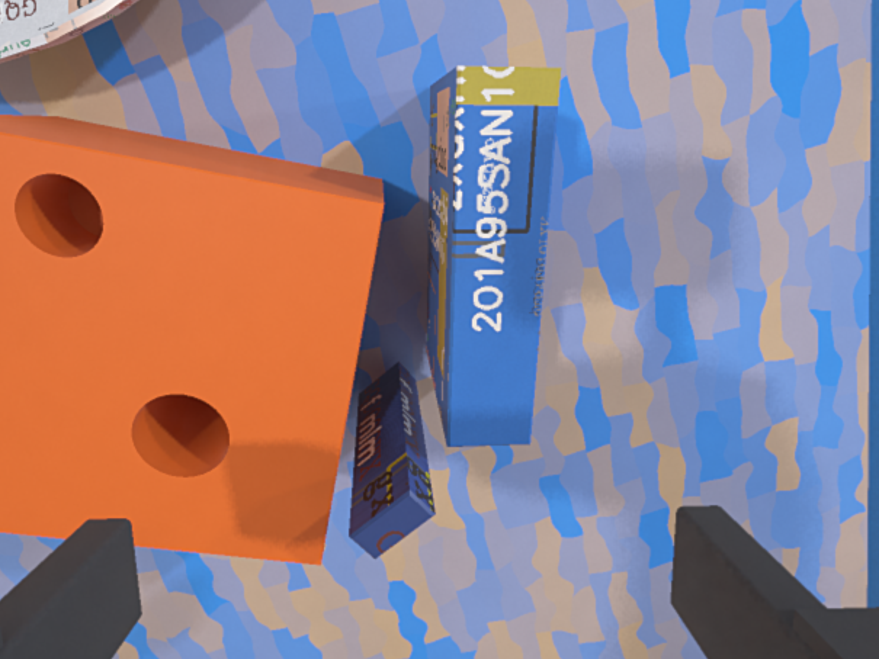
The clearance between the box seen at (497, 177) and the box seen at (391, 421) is 0.4 in.
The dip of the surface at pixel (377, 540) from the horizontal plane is 0 degrees.
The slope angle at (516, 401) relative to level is 0 degrees.
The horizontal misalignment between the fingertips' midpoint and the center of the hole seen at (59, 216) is 4.0 in.
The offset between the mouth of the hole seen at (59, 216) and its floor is 1.0 in.
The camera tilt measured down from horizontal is 69 degrees.
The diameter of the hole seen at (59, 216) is 0.8 in.
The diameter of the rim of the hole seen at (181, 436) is 1.0 in.
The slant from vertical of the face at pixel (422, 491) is 1 degree.
